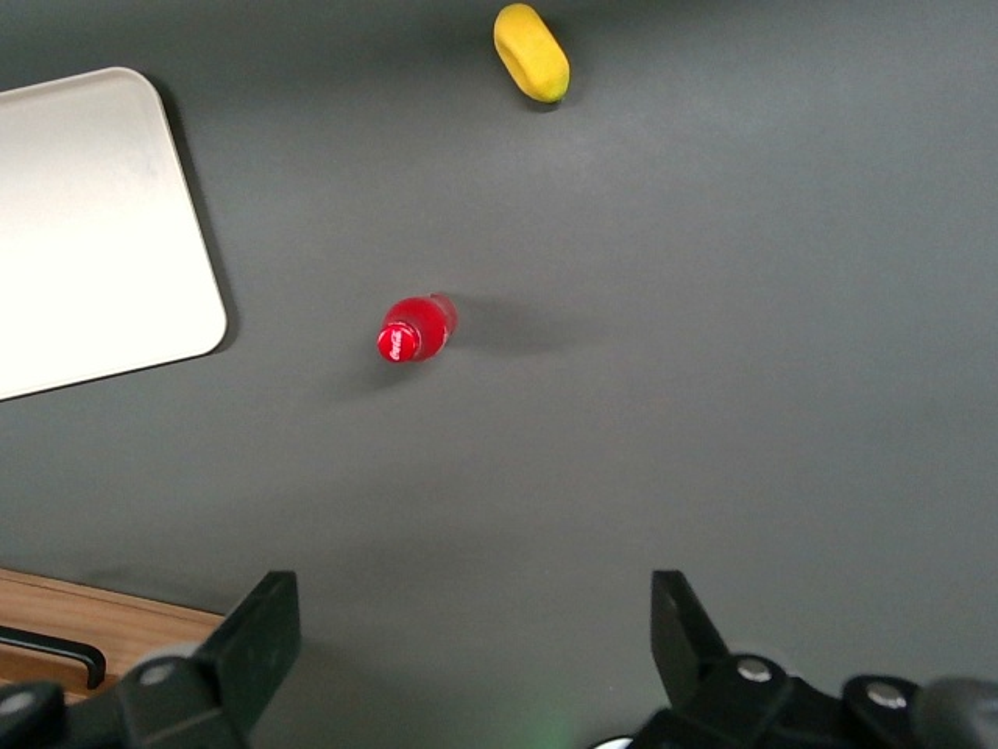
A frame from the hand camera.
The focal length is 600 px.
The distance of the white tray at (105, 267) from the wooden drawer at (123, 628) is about 360mm.
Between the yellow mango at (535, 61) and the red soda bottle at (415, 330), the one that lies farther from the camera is the yellow mango.
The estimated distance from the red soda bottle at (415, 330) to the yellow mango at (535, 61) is 270mm.
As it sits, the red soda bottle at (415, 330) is 169mm tall.
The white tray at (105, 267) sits 583mm from the camera.
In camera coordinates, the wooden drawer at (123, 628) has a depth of 597mm.
